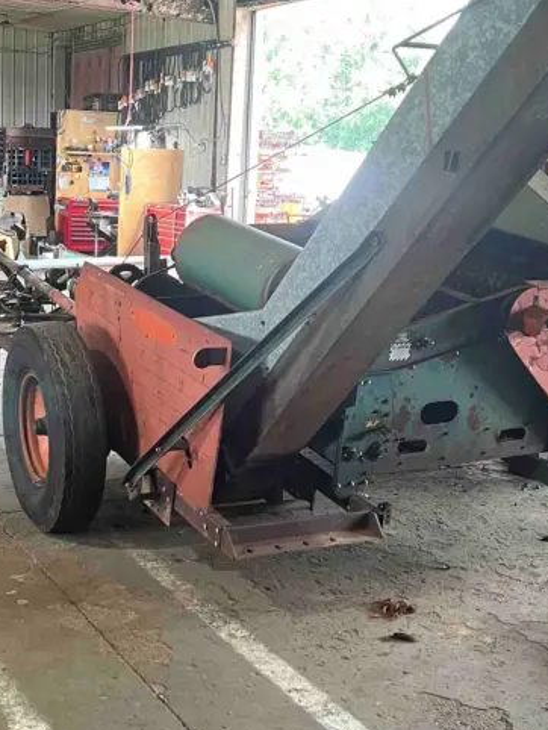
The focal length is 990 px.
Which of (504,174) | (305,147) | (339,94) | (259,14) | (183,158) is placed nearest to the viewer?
(504,174)

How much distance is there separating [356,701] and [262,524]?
0.77m

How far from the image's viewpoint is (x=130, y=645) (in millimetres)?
3680

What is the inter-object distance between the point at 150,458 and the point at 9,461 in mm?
1386

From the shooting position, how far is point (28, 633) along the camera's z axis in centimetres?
370

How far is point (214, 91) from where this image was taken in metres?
12.0

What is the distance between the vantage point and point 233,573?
174 inches

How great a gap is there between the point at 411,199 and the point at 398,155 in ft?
0.49

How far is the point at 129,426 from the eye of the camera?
4.56 m

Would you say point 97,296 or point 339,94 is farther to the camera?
point 339,94

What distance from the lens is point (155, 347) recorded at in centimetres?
420

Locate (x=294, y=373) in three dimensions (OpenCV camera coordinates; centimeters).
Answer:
(7, 3, 366)

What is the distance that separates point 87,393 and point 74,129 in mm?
12834

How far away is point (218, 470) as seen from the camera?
3.97 meters

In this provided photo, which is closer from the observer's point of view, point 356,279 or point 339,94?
point 356,279

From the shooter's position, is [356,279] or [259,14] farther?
[259,14]

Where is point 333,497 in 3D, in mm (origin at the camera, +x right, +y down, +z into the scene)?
(241, 545, 4212)

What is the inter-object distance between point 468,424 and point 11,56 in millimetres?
19083

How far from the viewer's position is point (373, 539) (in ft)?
13.5

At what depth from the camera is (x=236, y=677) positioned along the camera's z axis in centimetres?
353

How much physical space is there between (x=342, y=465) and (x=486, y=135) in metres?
1.67

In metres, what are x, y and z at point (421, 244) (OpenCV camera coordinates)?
(0.46, -0.39, 3.18)

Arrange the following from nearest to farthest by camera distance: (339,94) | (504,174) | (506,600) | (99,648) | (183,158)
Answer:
(504,174)
(99,648)
(506,600)
(183,158)
(339,94)
